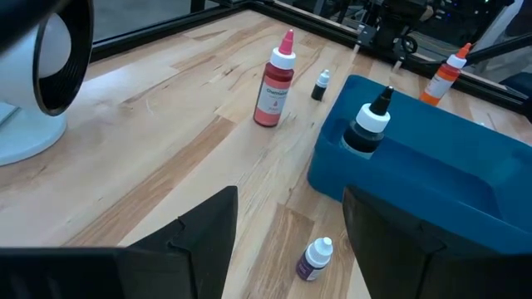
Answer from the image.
[request] When adding a border on one side to centre the blue bin @ (447, 169), which side gets the border, right or left?
[reply] right
[request] In a left-to-right scan of the image, is the blue bin @ (447, 169) met before or after the midpoint?
[reply] after
